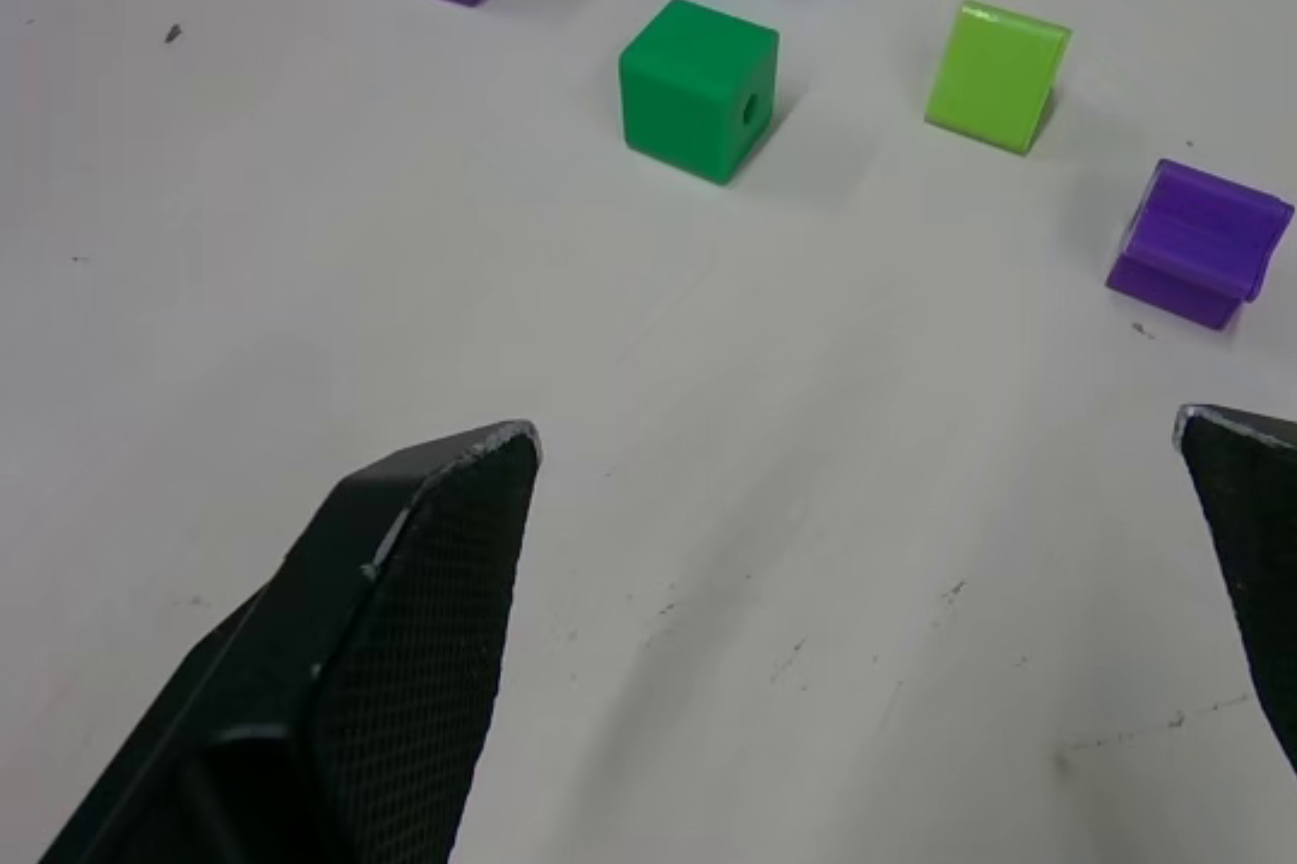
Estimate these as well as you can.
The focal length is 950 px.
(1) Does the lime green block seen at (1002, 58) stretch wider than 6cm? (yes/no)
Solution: No.
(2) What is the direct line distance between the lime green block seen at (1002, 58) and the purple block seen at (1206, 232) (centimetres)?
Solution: 7.2
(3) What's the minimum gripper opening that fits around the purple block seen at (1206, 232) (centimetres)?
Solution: 3.2
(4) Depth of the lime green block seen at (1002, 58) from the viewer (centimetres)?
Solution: 25.1
